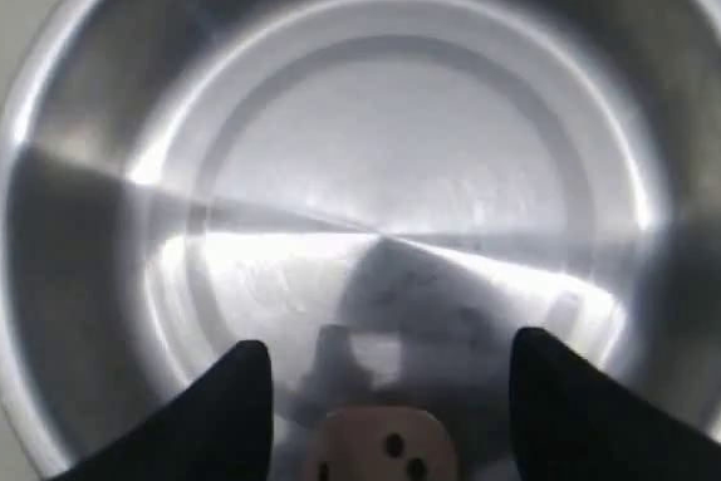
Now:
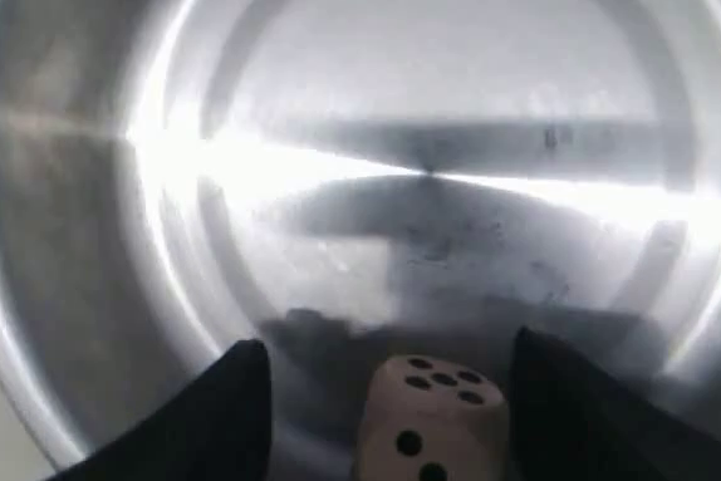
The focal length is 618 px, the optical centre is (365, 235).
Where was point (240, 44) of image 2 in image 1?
[233, 128]
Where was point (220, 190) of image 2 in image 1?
[203, 242]
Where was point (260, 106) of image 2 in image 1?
[244, 177]
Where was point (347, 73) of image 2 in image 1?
[317, 158]
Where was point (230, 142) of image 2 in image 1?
[216, 204]
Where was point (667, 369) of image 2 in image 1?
hidden
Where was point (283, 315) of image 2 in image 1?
hidden
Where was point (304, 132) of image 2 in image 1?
[278, 201]
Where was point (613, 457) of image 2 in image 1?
on the gripper
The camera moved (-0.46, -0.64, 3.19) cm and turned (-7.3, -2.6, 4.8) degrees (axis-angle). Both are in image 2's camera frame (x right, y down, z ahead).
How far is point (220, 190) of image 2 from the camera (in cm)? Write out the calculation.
Same point in image 1: (203, 242)
Lens distortion: small
Corrected for the turn = (203, 242) rotated by (7.3, 2.6, -4.8) degrees = (230, 176)
Shift in y = 176 - 190 = -14 px
Pixels from centre = 176 - 235 = -59 px
Depth = (focal length · move down - pixels from centre · move ahead) / shift = (618 · (-0.64) - (-59) · 3.19) / (-14) = (-395.52 - (-188.21)) / (-14) = -207.31 / (-14) = 14.8 cm
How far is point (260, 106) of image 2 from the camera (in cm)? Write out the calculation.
Same point in image 1: (244, 177)
Lens distortion: small
Corrected for the turn = (244, 177) rotated by (7.3, 2.6, -4.8) degrees = (263, 106)
Shift in x = 263 - 260 = 3 px, too small to triangulate
Estimated depth ≈ 14.6 cm
